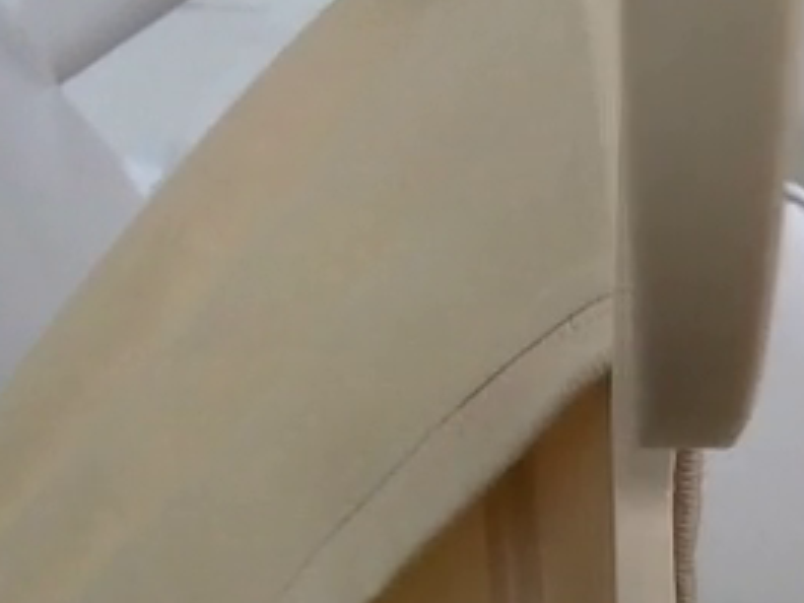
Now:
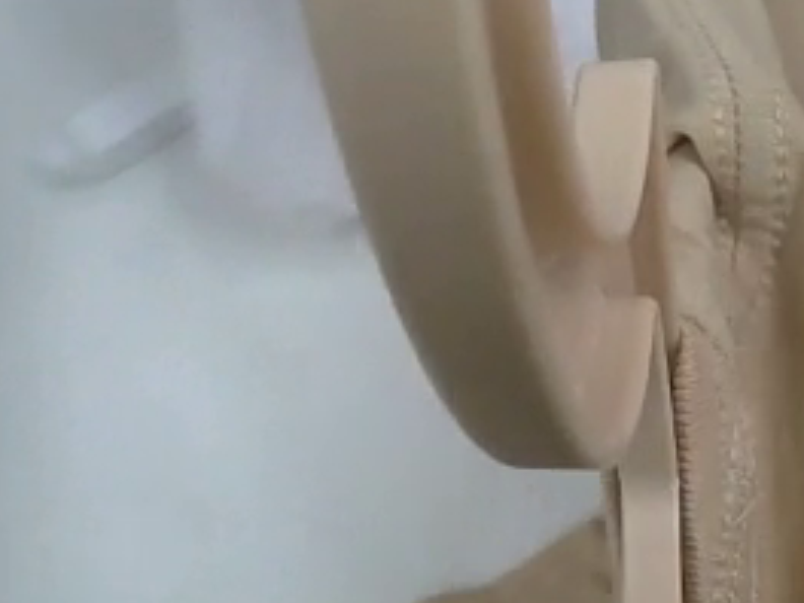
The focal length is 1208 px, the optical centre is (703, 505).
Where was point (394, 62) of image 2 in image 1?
moved
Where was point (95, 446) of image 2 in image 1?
out of view
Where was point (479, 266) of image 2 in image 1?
moved
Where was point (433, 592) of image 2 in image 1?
out of view
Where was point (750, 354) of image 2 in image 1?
out of view
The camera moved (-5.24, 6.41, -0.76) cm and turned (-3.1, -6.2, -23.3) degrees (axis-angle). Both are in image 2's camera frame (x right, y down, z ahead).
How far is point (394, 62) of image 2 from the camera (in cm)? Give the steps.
Match in image 1: it moved, so can't triangulate
Depth by eye: about 6.0 cm
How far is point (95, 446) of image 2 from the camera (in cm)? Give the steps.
Match in image 1: out of view, so can't triangulate
Depth by eye: about 57.7 cm
